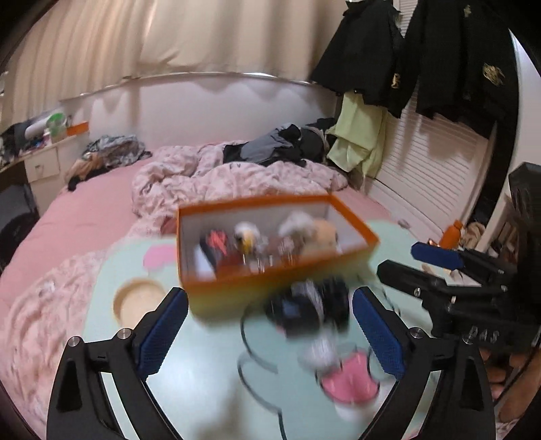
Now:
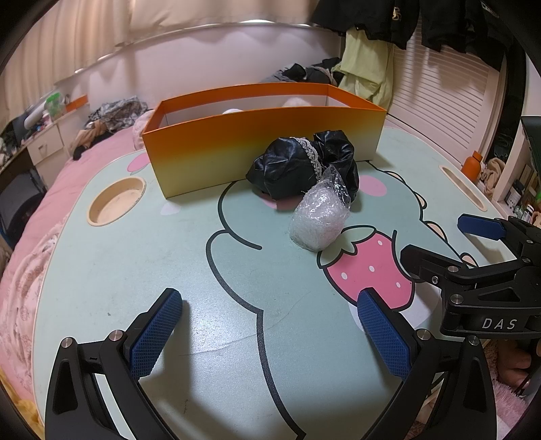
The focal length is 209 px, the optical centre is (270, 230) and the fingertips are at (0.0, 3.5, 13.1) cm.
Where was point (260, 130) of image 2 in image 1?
[275, 276]
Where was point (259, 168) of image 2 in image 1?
[276, 312]
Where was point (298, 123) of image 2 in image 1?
[307, 269]
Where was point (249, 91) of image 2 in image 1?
[259, 202]
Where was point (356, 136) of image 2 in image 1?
[351, 265]
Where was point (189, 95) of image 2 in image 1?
[204, 205]
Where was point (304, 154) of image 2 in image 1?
[312, 309]
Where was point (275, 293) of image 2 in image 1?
[289, 398]
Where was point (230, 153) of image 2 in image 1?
[250, 289]
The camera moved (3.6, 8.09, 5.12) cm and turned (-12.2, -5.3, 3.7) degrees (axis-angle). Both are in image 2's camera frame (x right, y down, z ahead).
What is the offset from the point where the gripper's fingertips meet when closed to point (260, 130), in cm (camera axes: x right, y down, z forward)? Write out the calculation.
Same point in image 1: (275, 276)
Lens distortion: too large to triangulate
Depth ≈ 15.2 cm
Right of the camera ≈ -0.8 cm
Down from the camera ≈ -7.9 cm
Offset = (right, down, depth) − fingertips = (-0.8, -7.9, 15.2) − (0.0, 3.5, 13.1) = (-0.8, -11.4, 2.1) cm
Between the fingers? no
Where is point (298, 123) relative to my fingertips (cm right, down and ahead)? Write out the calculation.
Same point in image 1: (307, 269)
Lens distortion: too large to triangulate
Depth ≈ 15.7 cm
Right of the camera ≈ 2.3 cm
Down from the camera ≈ -8.9 cm
Offset = (right, down, depth) − fingertips = (2.3, -8.9, 15.7) − (0.0, 3.5, 13.1) = (2.3, -12.4, 2.6) cm
Between the fingers? no
